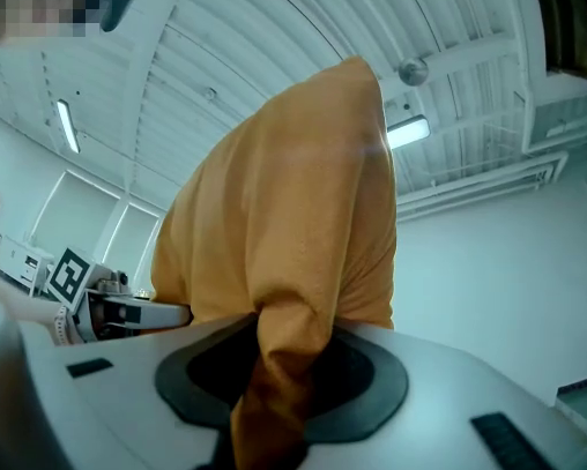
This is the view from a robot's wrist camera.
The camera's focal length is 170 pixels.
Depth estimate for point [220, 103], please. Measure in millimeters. about 1396 mm
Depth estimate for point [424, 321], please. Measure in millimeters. about 1541 mm
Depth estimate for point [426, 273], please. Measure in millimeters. about 1737 mm
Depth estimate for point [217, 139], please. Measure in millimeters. about 1818 mm
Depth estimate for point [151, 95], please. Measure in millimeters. about 1222 mm
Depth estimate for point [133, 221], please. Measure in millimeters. about 3026 mm
